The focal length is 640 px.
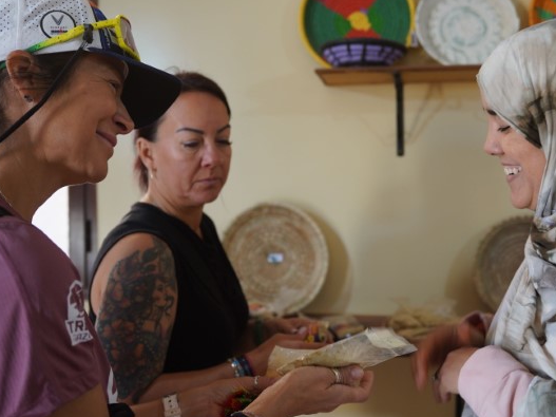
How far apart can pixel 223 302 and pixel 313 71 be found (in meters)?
1.29

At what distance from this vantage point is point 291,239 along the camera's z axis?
2610 mm

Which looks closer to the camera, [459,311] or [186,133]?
[186,133]

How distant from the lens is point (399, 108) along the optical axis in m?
2.52

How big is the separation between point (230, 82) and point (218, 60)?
0.11 meters

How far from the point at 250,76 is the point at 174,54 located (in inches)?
13.9

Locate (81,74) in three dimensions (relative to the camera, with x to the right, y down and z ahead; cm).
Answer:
(-30, -20, 99)

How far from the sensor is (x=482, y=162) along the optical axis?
2.51 meters

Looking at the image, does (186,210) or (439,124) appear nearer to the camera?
(186,210)

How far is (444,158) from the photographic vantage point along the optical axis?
2.55m

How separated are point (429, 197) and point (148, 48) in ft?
4.49

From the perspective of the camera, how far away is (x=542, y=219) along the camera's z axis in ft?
3.70

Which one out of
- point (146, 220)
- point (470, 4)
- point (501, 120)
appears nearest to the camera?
point (501, 120)

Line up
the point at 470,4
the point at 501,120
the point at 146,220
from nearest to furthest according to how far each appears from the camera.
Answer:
the point at 501,120
the point at 146,220
the point at 470,4

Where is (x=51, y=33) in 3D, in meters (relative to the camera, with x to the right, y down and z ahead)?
(-0.33, -0.26, 0.96)

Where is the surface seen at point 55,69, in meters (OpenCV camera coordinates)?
(-0.33, -0.21, 0.97)

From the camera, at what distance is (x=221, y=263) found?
1.85m

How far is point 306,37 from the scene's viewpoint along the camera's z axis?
258 centimetres

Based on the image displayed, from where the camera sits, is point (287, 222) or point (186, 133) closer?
point (186, 133)

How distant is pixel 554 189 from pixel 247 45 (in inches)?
72.4

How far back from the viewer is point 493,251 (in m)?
2.39

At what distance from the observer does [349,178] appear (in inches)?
104

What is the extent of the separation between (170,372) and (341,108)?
56.8 inches
